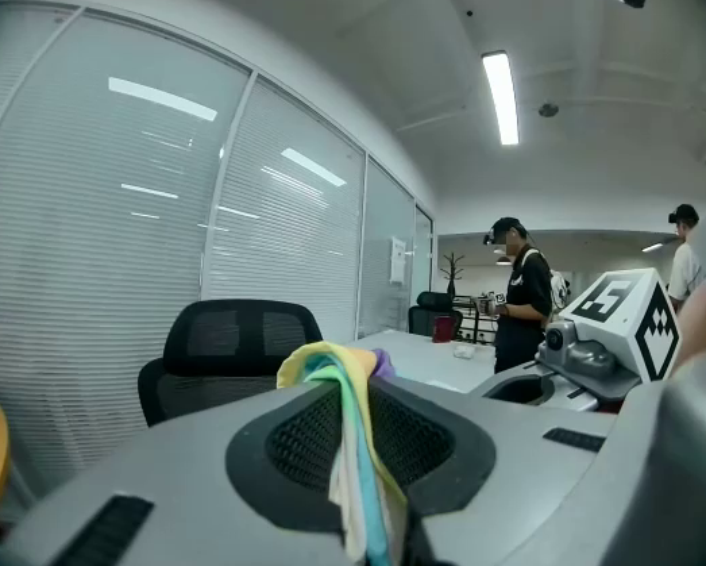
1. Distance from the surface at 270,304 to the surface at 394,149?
218.2 cm
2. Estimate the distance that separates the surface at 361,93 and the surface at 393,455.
225.5 cm
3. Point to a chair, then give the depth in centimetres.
232,347, 39.5 cm
